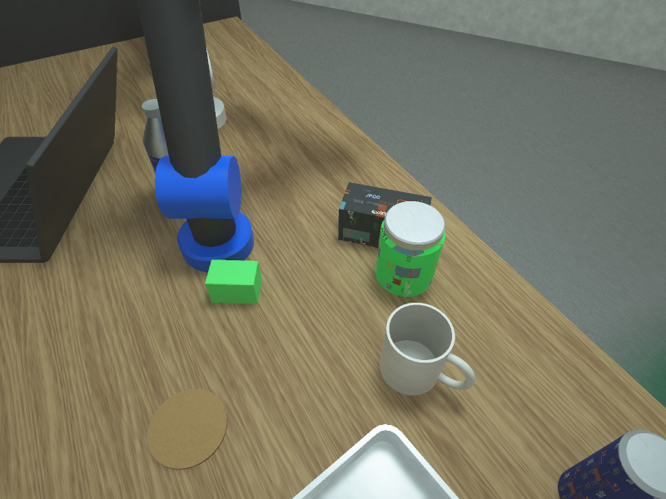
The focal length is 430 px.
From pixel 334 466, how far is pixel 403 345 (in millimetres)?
182

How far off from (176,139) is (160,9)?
0.447 ft

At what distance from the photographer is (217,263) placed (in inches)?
23.24

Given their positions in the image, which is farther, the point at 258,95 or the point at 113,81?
the point at 258,95

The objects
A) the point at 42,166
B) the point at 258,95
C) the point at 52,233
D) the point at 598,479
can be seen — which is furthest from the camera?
the point at 258,95

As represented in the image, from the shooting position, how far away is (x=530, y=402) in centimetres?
51.3

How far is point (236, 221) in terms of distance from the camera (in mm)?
658

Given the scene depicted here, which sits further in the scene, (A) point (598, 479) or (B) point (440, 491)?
(B) point (440, 491)

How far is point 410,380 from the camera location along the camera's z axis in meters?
0.49

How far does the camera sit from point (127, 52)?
1.10 meters

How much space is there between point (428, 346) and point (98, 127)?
63.9 centimetres

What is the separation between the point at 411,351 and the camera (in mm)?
551

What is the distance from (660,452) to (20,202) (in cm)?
90.6

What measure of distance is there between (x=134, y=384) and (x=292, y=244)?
291 millimetres

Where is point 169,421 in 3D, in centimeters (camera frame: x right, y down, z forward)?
(-18.8, 19.8, 49.3)

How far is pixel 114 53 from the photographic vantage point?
70.2cm

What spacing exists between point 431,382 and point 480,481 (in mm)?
111

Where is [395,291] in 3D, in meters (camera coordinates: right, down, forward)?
(0.087, 0.059, 0.601)

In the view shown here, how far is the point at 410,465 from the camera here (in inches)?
18.12

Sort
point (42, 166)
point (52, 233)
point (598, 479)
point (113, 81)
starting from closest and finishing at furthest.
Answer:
1. point (598, 479)
2. point (42, 166)
3. point (52, 233)
4. point (113, 81)

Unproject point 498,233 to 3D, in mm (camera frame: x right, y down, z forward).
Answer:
(750, -74, 1943)

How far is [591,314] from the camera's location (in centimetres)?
166.4
